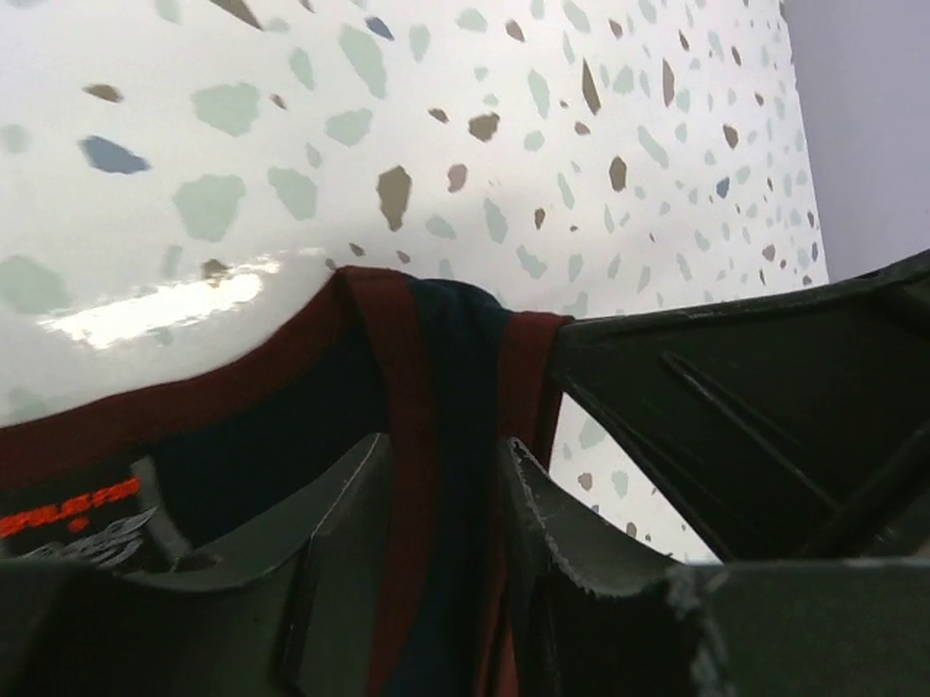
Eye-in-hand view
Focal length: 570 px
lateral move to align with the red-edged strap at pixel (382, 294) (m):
0.022 to the left
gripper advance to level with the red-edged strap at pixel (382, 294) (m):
0.060
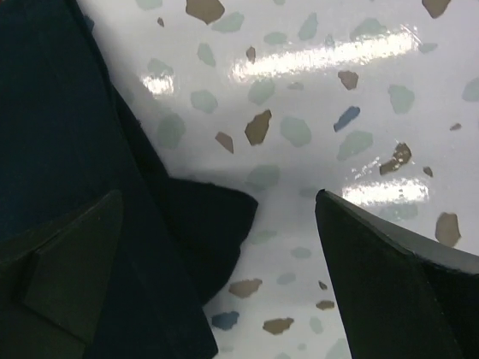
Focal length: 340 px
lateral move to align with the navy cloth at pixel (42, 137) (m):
0.102 to the left
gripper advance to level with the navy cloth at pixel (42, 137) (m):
0.051
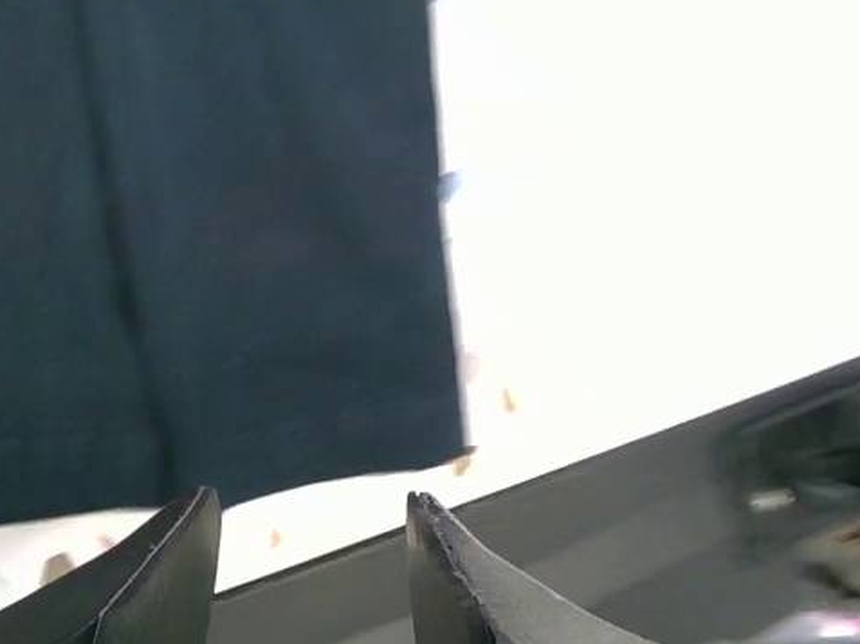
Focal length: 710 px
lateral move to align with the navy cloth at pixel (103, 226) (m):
0.064 to the left
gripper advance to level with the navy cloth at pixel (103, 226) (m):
0.096
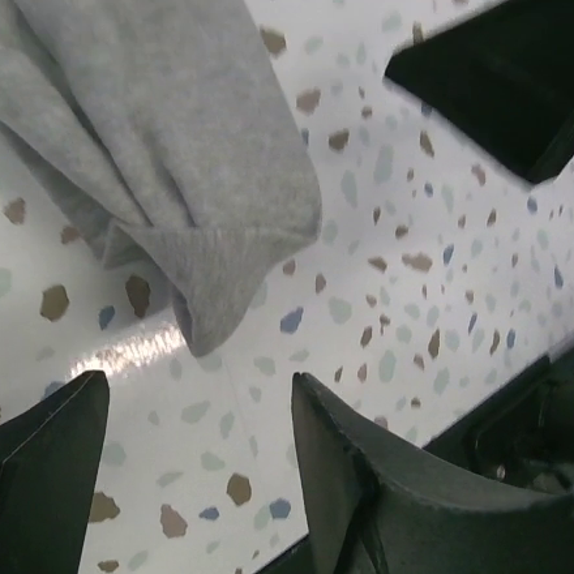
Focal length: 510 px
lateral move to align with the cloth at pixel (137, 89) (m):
0.023 to the left
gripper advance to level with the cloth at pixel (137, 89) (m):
0.098
